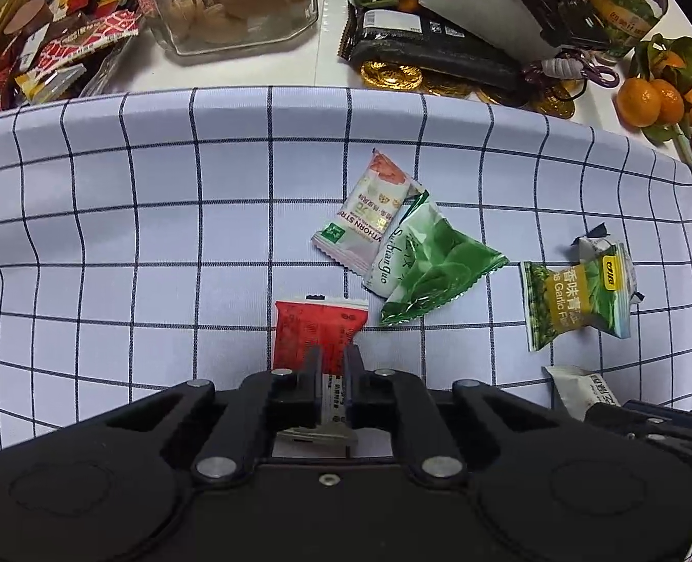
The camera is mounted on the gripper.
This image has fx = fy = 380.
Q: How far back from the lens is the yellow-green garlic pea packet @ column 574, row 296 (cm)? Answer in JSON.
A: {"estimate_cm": 17.7}
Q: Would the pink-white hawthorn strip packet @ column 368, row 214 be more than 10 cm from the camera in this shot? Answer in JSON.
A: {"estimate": true}
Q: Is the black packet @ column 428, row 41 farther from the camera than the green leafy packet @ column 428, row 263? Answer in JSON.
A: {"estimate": true}
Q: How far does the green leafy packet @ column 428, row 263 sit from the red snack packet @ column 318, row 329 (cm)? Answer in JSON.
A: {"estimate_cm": 6.1}
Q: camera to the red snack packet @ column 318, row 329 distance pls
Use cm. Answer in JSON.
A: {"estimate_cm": 18.5}
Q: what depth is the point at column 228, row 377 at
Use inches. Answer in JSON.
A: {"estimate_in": 7.4}
